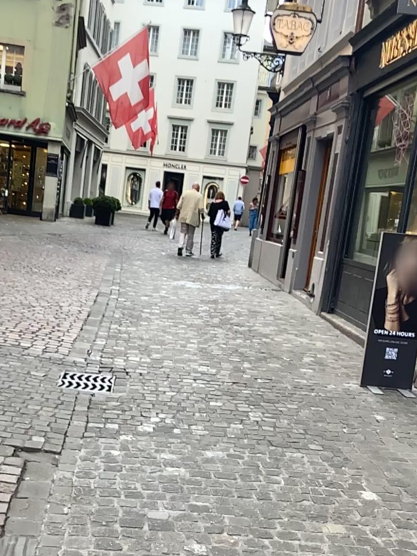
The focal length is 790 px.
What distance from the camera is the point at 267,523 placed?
336cm

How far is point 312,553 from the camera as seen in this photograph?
10.2ft

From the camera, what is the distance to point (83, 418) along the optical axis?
14.8 feet

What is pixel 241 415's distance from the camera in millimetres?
4893

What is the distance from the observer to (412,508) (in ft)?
12.2

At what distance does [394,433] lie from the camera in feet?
15.9

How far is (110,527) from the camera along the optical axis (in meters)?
3.13
